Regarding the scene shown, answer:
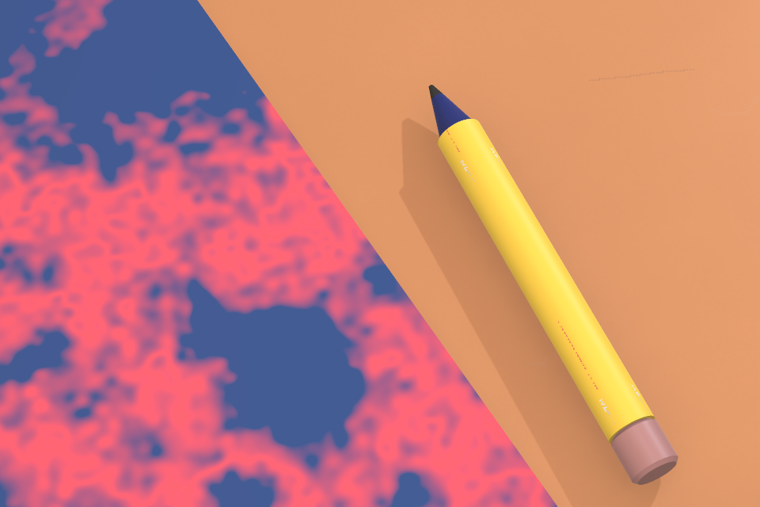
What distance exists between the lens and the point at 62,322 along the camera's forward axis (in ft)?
1.296

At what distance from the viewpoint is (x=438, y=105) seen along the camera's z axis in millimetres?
414

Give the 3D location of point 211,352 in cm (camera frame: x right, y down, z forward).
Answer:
(-4.1, 2.4, 39.1)

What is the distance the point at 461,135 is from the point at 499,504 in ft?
0.312

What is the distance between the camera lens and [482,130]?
1.342ft

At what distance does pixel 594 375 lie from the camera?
37.5 cm

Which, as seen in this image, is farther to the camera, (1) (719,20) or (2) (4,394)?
(1) (719,20)

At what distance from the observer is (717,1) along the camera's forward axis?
439mm

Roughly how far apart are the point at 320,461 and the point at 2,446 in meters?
0.076

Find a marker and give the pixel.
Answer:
[553, 295]

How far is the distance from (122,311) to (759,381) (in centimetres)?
15.7

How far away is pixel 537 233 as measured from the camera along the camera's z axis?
15.48 inches

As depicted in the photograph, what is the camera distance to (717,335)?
0.393 m

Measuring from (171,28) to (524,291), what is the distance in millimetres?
124

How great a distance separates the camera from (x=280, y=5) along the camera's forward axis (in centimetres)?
44.0

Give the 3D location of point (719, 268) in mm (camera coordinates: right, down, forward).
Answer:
(85, 4, 401)

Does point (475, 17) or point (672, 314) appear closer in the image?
point (672, 314)

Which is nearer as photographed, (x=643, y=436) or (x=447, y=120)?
(x=643, y=436)
